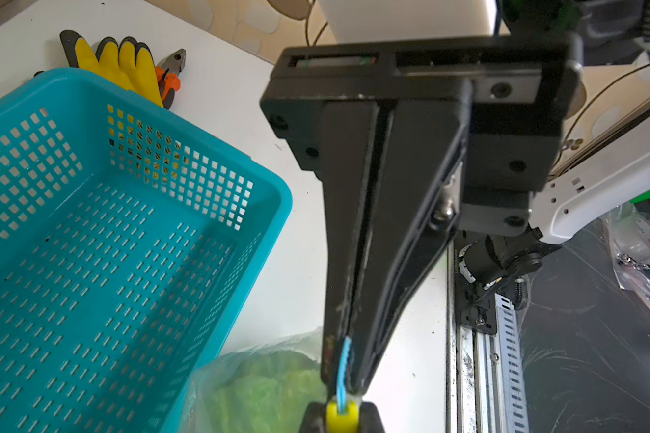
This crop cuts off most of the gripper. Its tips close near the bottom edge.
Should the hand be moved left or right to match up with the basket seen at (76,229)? left
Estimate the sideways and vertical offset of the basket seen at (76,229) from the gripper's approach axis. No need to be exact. left: 29 cm, down: 7 cm
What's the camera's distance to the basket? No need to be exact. approximately 36 cm
